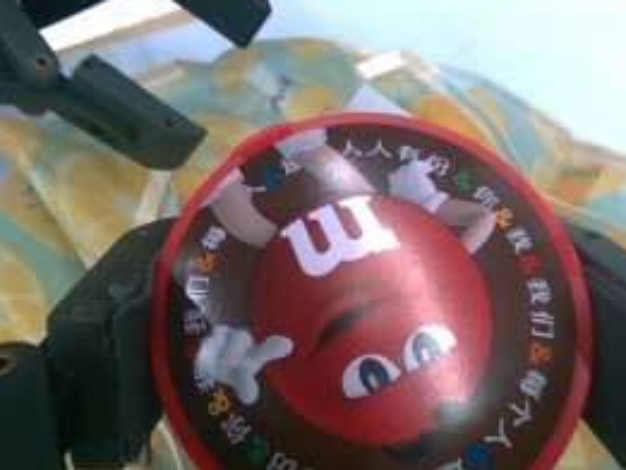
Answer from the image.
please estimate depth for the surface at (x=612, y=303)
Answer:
0.071 meters from the camera.
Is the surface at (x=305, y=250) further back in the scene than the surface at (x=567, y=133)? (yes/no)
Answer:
No
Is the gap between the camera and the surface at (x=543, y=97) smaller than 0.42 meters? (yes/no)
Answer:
Yes
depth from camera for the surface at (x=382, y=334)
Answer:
About 0.069 meters from the camera.
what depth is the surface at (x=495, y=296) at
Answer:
Depth: 0.071 meters.
